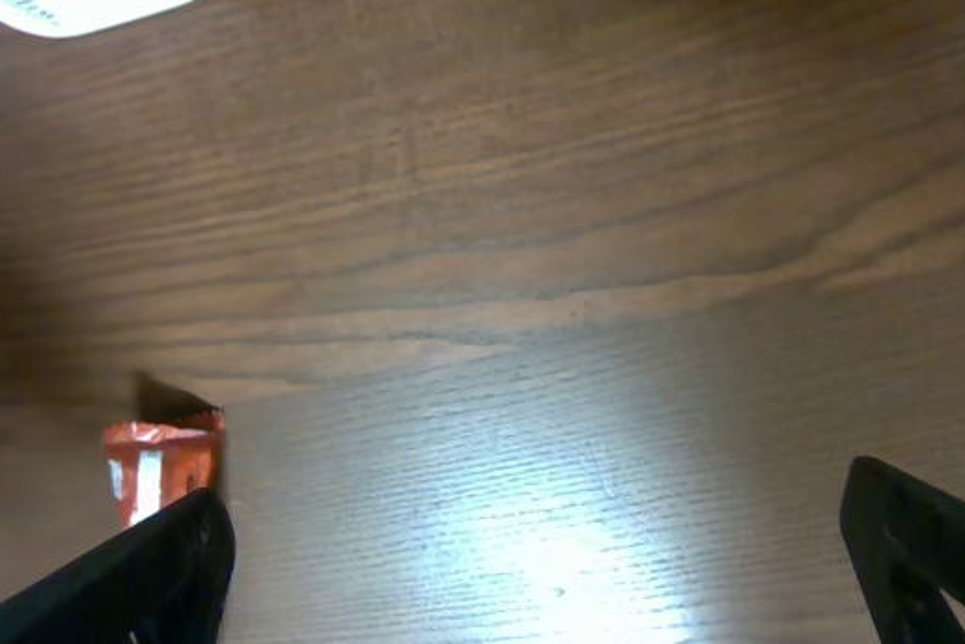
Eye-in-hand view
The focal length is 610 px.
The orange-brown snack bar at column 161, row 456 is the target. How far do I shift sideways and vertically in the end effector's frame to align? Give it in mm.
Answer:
Aligning the claw with the orange-brown snack bar at column 161, row 456 in the gripper's frame takes 173 mm left and 115 mm down.
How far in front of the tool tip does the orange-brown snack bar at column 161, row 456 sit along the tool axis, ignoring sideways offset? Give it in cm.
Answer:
Looks like 16.0 cm.
